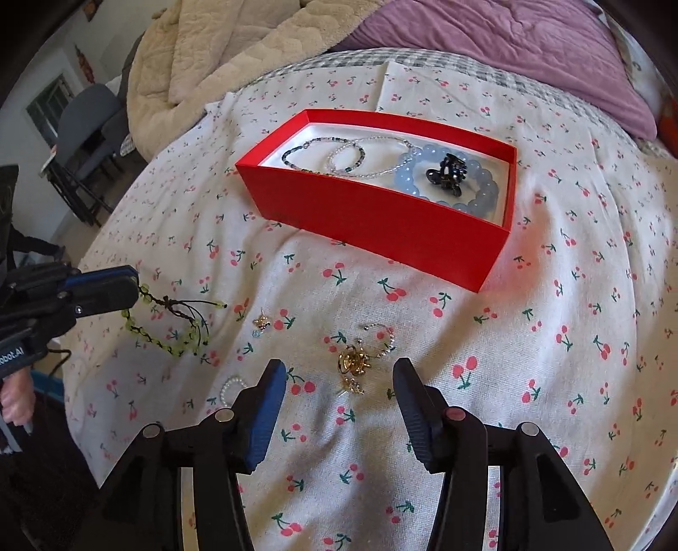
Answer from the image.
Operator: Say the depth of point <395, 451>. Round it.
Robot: 11 centimetres
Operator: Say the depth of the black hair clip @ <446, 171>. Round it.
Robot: 13 centimetres
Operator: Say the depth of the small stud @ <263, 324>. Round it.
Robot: 16 centimetres
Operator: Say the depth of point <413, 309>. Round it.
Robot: 14 centimetres
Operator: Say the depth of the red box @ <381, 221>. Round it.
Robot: 14 centimetres
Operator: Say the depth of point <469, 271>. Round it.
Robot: 13 centimetres
